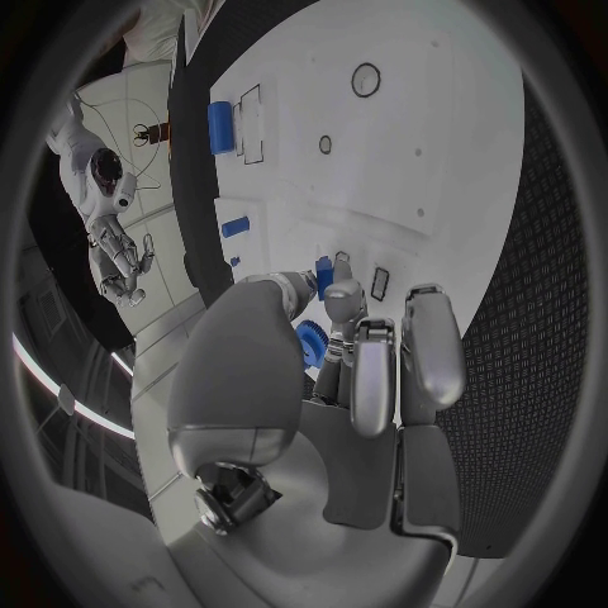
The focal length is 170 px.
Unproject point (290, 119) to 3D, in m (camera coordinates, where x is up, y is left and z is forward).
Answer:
(0.134, 0.014, 0.120)

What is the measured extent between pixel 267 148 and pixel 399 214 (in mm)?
138

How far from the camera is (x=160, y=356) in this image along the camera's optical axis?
1.544m

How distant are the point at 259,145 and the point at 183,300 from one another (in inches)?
72.55

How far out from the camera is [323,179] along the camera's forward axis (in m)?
0.123

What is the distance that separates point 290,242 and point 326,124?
0.102 meters

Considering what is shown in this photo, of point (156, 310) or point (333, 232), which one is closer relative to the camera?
point (333, 232)

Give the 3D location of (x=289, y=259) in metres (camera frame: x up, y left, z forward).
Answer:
(0.043, 0.020, 0.193)

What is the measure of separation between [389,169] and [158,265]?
1.748 meters

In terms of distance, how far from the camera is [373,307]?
0.455 ft

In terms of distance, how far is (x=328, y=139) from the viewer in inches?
4.19

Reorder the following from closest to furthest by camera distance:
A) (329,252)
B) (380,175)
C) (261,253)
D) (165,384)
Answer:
(380,175) < (329,252) < (261,253) < (165,384)

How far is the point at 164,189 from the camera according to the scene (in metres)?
0.886

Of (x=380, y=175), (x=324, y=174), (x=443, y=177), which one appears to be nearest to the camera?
(x=443, y=177)

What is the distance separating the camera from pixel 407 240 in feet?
0.339

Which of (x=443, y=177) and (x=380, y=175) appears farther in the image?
(x=380, y=175)

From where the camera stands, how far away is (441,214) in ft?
0.267

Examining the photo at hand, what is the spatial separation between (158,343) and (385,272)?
2561 mm

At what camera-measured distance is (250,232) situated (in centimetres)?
21.3

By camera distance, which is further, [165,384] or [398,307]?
[165,384]

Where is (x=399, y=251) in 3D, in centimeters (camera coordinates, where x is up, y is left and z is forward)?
(3.0, -6.5, 10.8)

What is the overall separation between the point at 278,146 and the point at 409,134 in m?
0.122

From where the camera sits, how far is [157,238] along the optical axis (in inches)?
41.79
